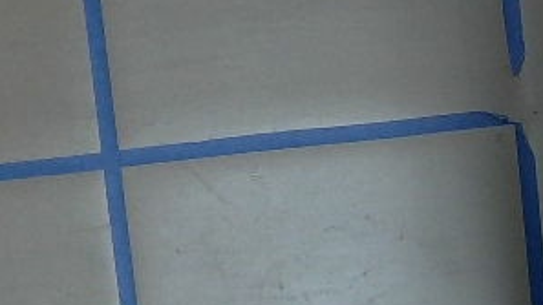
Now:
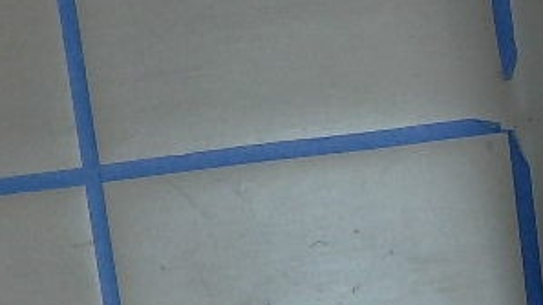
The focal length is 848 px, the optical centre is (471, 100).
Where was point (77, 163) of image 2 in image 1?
[96, 148]
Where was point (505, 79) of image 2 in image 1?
[513, 74]
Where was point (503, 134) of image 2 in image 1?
[511, 126]
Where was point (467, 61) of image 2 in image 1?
[477, 56]
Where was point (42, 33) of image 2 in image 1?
[67, 21]
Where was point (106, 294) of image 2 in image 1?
[122, 277]
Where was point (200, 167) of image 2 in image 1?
[218, 153]
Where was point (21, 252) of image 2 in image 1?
[38, 235]
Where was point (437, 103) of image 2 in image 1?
[448, 95]
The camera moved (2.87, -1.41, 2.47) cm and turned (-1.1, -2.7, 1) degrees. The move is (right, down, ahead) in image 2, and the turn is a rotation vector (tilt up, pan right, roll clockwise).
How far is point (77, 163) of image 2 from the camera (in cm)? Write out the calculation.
In image 1: (96, 148)
Lens distortion: small
With the camera's turn undone = (96, 148) rotated by (1.1, 2.7, -1) degrees = (144, 137)
Shift in x = 144 - 77 = 67 px
Pixels from centre = 144 - 471 = -327 px
Depth = (focal length · move right - pixels from centre · move ahead) / shift = (848 · 2.87 - (-327) · 2.47) / 67 = (2433.76 - (-807.69)) / 67 = 3241.45 / 67 = 48.4 cm
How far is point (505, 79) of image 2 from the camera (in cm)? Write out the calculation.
In image 1: (513, 74)
Lens distortion: small
With the camera's turn undone = (513, 74) rotated by (1.1, 2.7, -1) degrees = (553, 56)
Shift in x = 553 - 505 = 48 px
Pixels from centre = 553 - 471 = 82 px
Depth = (focal length · move right - pixels from centre · move ahead) / shift = (848 · 2.87 - 82 · 2.47) / 48 = (2433.76 - 202.54) / 48 = 2231.22 / 48 = 46.5 cm
